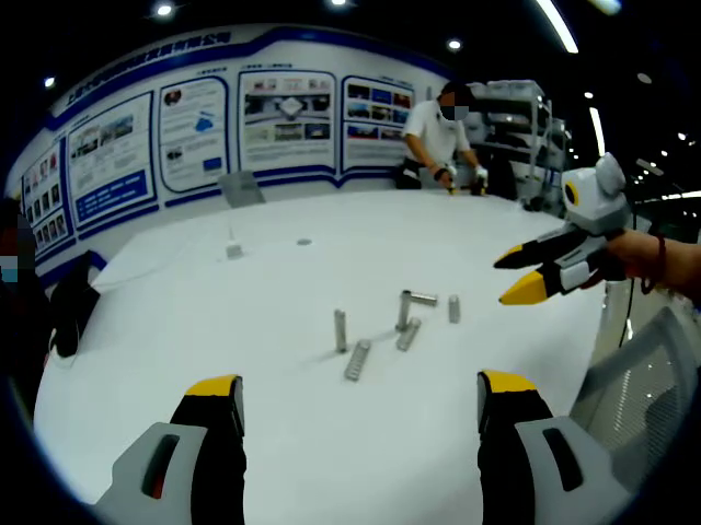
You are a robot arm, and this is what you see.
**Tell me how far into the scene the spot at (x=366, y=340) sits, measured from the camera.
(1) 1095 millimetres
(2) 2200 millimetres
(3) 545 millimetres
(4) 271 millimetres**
(4) 271 millimetres

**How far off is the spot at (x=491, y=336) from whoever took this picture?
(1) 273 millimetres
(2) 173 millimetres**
(1) 273 millimetres

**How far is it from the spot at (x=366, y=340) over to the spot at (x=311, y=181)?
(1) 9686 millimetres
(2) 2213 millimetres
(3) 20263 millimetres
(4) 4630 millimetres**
(2) 2213 millimetres

